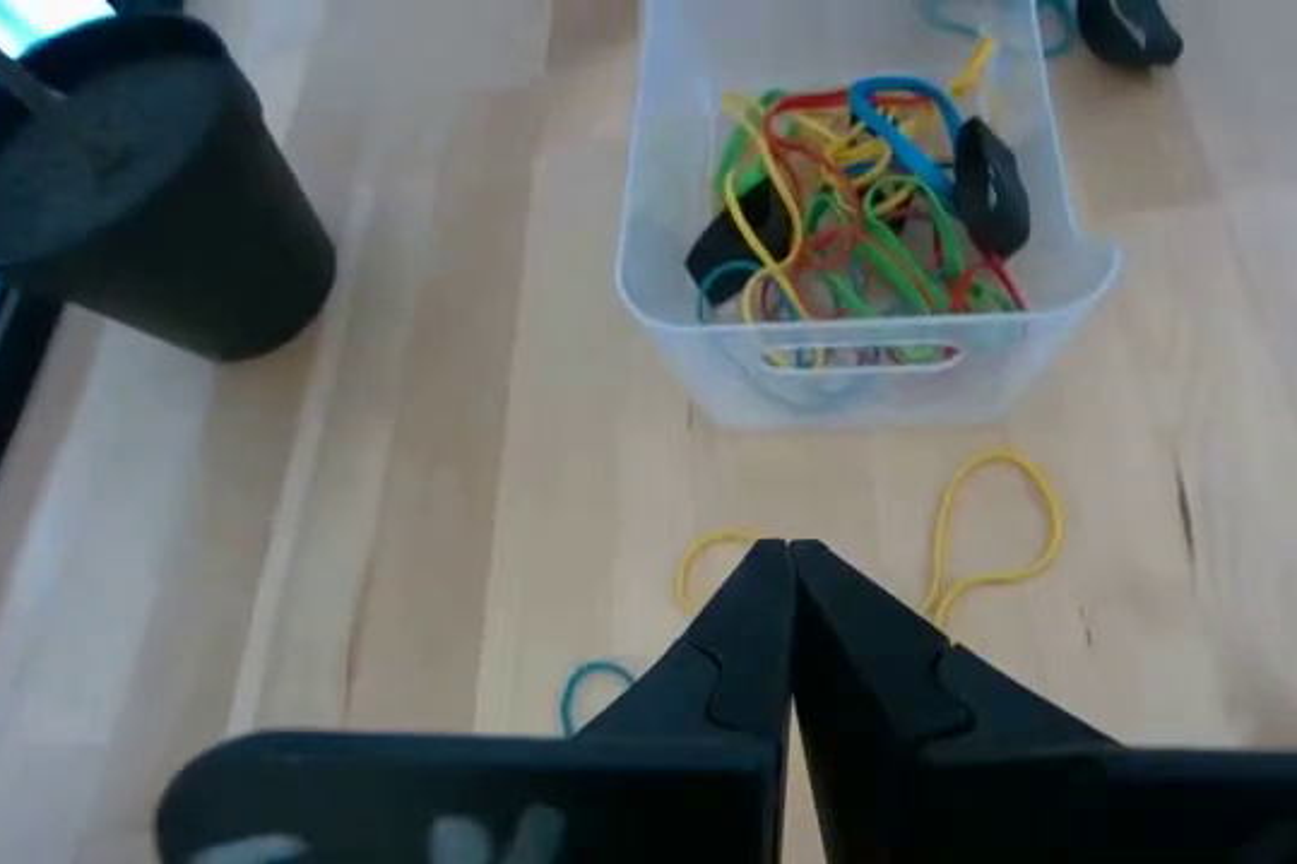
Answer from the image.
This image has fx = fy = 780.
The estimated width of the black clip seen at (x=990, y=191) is 0.024 m.
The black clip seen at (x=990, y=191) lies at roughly 0.272 m from the camera.
